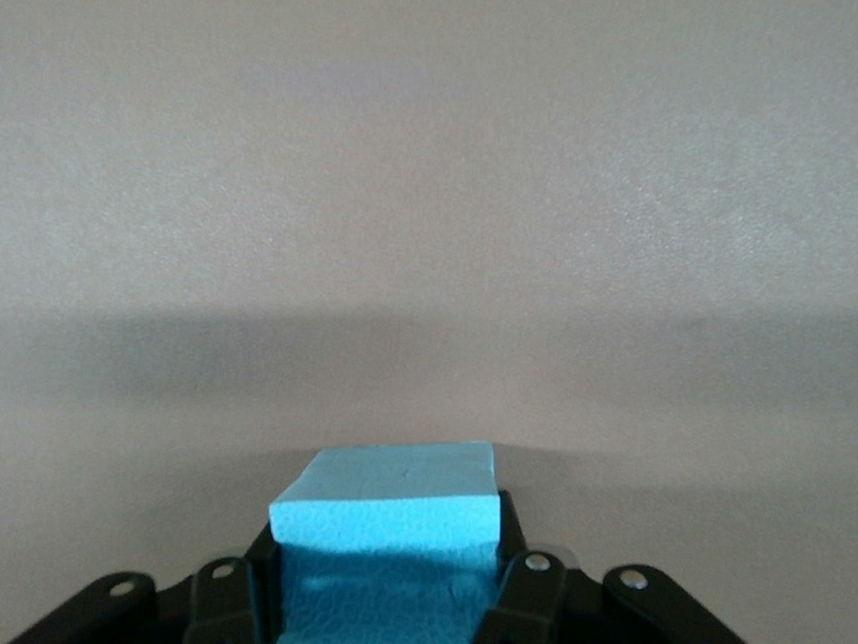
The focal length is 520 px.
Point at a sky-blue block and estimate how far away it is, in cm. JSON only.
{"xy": [385, 530], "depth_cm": 12.2}
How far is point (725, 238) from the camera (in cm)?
17.0
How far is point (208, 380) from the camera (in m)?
0.187
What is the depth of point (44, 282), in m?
0.188
